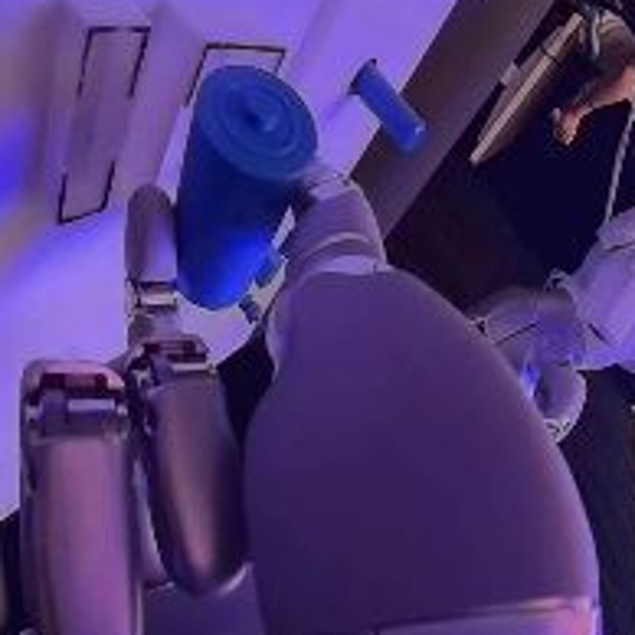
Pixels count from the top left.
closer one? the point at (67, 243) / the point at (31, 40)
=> the point at (31, 40)
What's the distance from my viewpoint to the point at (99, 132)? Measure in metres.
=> 0.109 m
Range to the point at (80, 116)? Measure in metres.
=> 0.100 m
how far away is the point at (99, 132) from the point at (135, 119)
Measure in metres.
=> 0.012 m
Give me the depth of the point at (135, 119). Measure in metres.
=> 0.116 m
